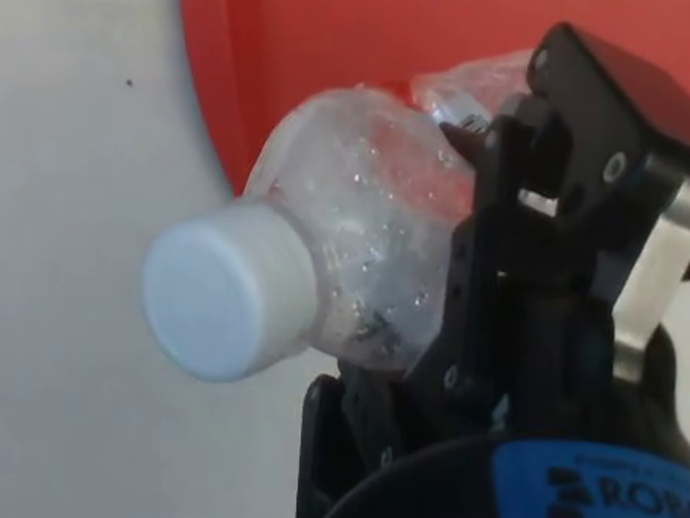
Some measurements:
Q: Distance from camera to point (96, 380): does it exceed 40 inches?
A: no
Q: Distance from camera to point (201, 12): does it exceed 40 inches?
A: no
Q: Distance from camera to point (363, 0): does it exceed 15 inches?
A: yes
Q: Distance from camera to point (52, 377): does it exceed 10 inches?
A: yes
